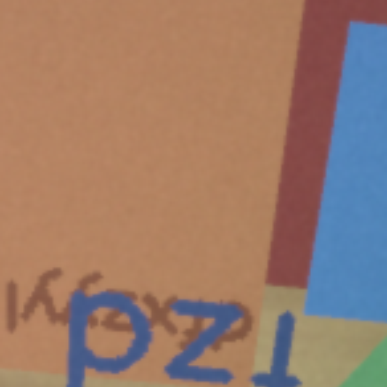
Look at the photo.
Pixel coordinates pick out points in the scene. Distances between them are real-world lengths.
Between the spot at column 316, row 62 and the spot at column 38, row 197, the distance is 5.6cm.
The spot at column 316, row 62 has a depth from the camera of 15.4cm.
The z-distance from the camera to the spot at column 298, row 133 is 15.8cm.
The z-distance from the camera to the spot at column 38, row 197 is 16.3cm.
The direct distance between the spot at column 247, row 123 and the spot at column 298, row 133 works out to 0.9cm.
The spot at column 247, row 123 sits 15.7cm from the camera.
